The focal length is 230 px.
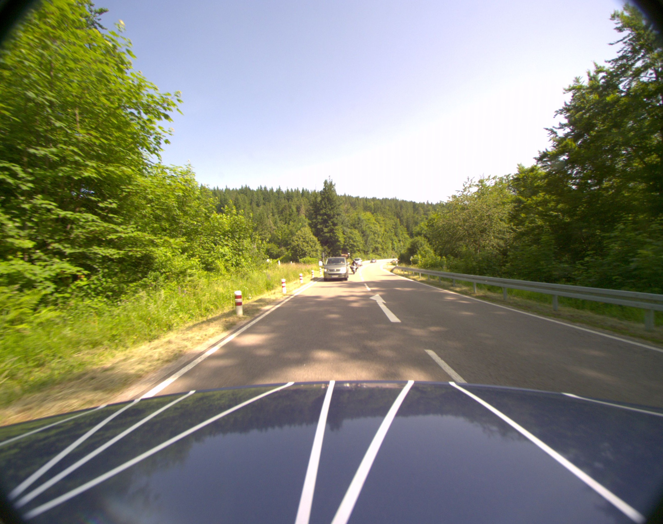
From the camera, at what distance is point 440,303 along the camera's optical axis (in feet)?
28.4

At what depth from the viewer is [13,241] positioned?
14.4ft

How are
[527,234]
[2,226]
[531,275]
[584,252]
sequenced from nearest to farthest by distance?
1. [2,226]
2. [531,275]
3. [584,252]
4. [527,234]

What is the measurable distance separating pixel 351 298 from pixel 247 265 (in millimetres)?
9907

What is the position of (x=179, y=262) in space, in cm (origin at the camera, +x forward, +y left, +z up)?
(952, 629, 9)

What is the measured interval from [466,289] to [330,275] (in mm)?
9064

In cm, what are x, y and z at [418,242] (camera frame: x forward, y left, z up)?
(6642, -2441, 638)

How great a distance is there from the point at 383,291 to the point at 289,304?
537 centimetres

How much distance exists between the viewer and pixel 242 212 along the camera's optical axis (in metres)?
15.1

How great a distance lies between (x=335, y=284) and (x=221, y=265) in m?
7.57

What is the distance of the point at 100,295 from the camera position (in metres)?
5.76

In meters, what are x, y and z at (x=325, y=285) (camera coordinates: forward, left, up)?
(16.02, 0.52, -1.46)

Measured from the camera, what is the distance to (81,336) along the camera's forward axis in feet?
15.0

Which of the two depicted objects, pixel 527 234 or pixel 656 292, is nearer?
pixel 656 292

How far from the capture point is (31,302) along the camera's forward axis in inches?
167

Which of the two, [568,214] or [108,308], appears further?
[568,214]

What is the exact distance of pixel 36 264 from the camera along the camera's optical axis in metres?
4.78

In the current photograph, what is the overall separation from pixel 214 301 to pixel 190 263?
2908 mm

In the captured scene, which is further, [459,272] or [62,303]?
[459,272]

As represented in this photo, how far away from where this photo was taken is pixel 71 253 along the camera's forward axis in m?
5.22

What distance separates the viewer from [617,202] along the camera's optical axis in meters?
14.8

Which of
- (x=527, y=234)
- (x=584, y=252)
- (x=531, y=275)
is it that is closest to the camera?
(x=531, y=275)

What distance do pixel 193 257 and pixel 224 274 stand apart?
70.7 inches
